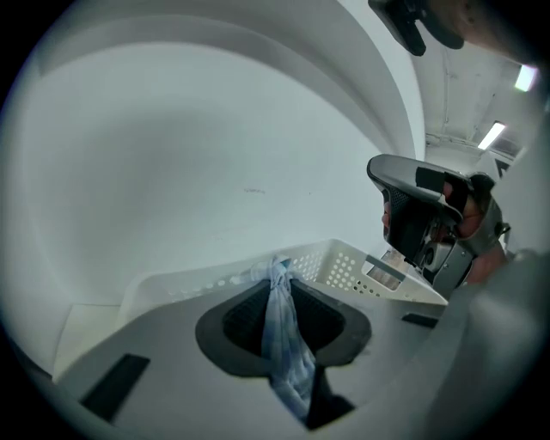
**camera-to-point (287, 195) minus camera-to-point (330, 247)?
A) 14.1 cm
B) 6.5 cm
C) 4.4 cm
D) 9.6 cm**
B

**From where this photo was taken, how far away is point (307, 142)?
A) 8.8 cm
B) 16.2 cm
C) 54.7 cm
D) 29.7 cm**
D

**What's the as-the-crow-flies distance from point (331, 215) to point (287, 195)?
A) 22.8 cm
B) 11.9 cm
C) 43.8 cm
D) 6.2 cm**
A

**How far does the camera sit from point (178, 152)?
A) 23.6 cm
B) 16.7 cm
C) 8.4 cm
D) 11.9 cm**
B

